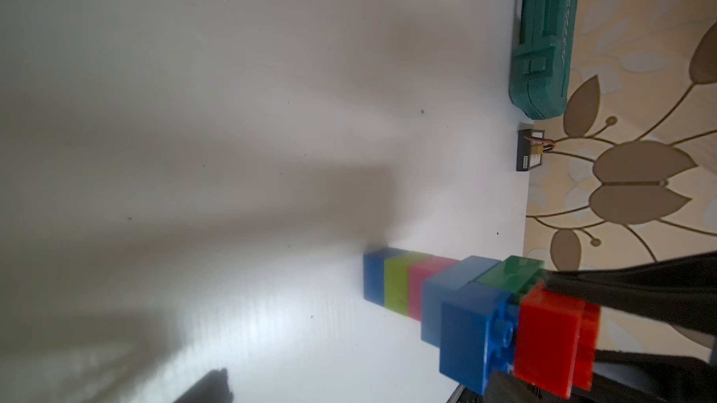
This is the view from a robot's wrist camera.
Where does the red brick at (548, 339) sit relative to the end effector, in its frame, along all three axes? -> right: 3.1 in; up: 0.2 in; forward: 0.6 in
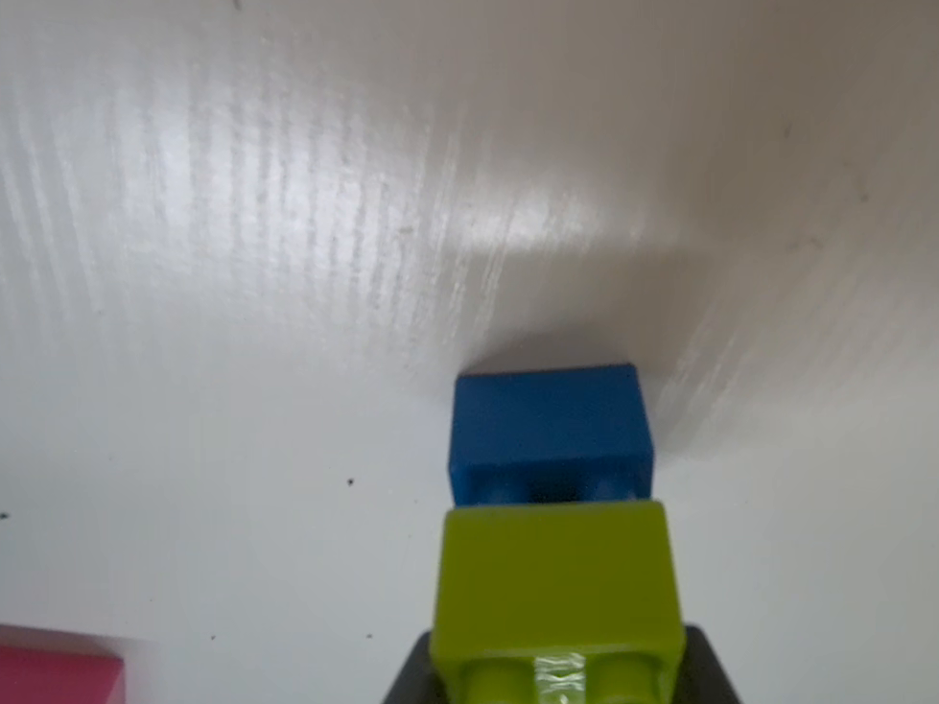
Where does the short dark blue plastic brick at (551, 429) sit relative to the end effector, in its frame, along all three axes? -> left: 0.0 in; up: 1.0 in; forward: 0.9 in
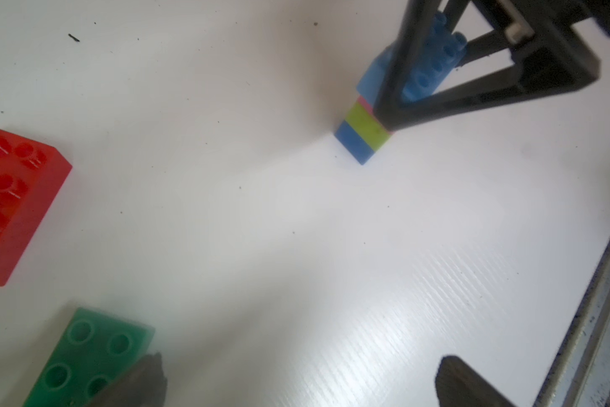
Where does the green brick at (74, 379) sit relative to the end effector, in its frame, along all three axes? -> left: 3.6 in; down: 0.8 in; forward: 0.4 in
